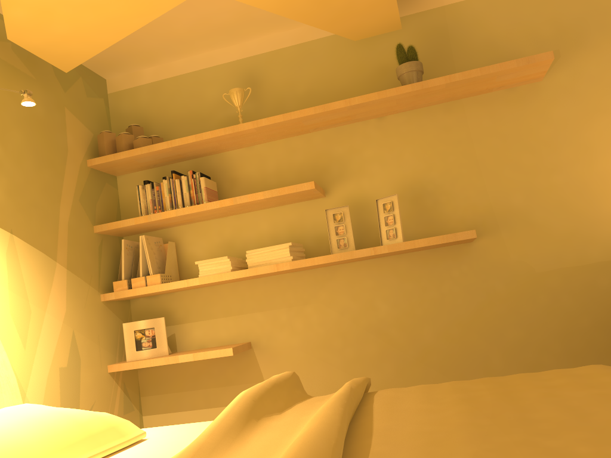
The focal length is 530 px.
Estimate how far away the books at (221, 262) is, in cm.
303.9
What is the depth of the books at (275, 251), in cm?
298.0
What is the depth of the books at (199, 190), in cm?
309.8
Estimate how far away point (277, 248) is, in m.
2.962
